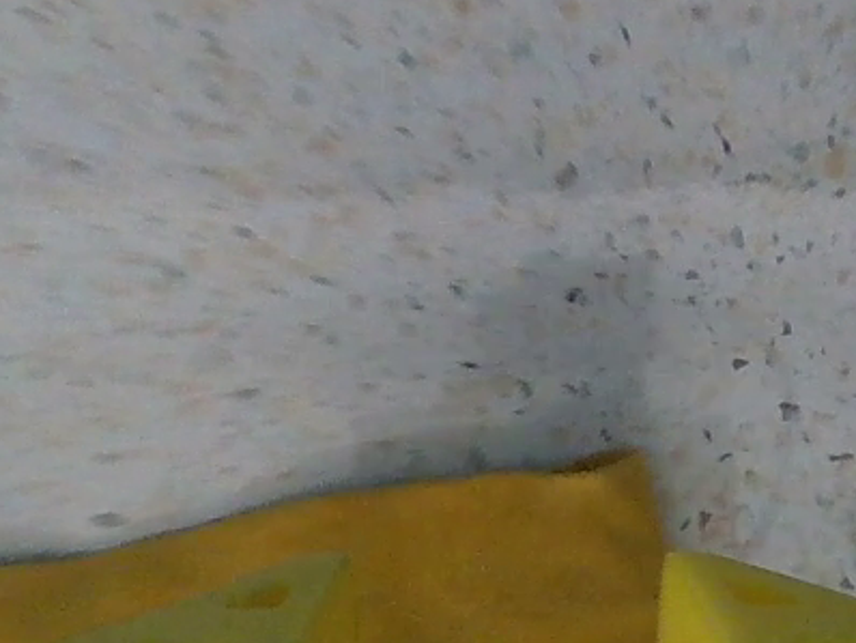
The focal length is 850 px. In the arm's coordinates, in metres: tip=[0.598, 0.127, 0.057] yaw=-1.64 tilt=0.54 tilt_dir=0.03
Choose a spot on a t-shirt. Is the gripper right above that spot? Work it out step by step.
T-shirt: pixel (448, 521)
Spot straight below the gripper: (519, 528)
Gap right in the image ≈ -0.011 m
Gap up in the image ≈ 0.000 m
Image right, in the arm's axes = (cos(yaw), sin(yaw)) = (cos(-1.64), sin(-1.64)) = (-0.069, -0.998)
Image up, in the arm's axes = (-sin(yaw), cos(yaw)) = (0.998, -0.069)
Move = gap right * image right + gap up * image up = -0.011 * (-0.069, -0.998) + 0.000 * (0.998, -0.069) = (0.001, 0.011) m
New position = tip + move = (0.598, 0.127) + (0.001, 0.011) = (0.599, 0.138) m
Length of the move = sqrt(0.001^2 + 0.011^2) = 0.011 m
Lined up (within 0.02 m)? 0.011 < 0.02, so yes
